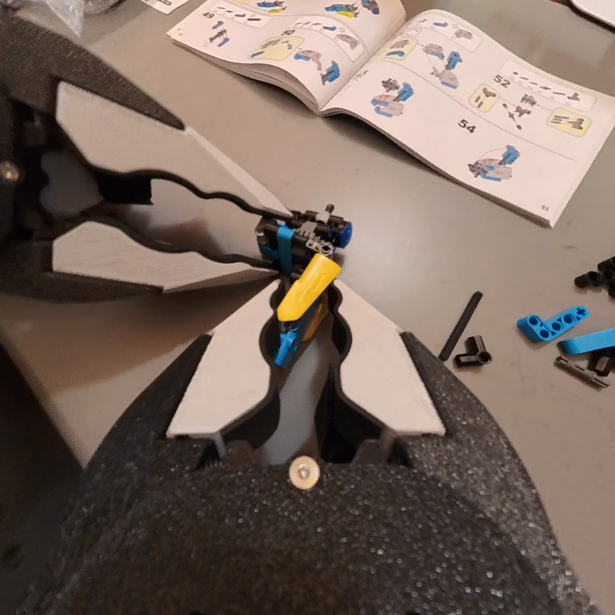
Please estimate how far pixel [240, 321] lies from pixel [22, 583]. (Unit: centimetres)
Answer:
Approx. 14.9 cm.
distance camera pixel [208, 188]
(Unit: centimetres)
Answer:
Approx. 11.9 cm.
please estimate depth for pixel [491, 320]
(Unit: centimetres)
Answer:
Approx. 15.1 cm.
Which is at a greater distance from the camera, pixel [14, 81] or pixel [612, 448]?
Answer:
Pixel [612, 448].
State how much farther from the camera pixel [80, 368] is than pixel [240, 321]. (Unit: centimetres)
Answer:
Approx. 5.8 cm.
